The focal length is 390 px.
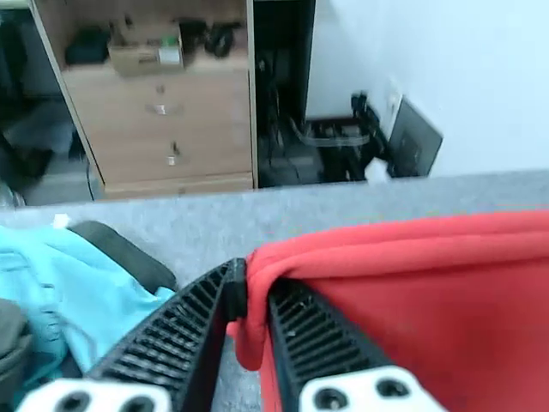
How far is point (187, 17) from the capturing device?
48.34 inches

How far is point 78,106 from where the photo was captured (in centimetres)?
117.3

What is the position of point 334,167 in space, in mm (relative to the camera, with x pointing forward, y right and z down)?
(1447, 260, -125)

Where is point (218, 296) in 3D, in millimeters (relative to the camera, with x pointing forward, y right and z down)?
(108, -13, 26)

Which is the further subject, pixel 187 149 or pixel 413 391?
pixel 187 149

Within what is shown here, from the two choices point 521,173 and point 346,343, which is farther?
point 521,173

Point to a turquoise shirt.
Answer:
[59,291]

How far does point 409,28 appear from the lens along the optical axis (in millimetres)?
1108

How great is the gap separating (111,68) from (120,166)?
1.081 feet

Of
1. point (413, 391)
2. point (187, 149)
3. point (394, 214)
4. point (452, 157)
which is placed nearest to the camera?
point (413, 391)

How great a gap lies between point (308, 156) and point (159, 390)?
4.949ft

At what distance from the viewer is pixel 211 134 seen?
1266 millimetres

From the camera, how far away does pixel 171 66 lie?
1.13m

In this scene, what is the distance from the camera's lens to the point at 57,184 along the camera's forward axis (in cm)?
151.5

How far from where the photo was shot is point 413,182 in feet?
1.71

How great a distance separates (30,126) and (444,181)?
6.041 ft

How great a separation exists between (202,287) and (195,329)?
19 mm

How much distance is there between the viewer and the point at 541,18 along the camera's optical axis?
2.274 ft
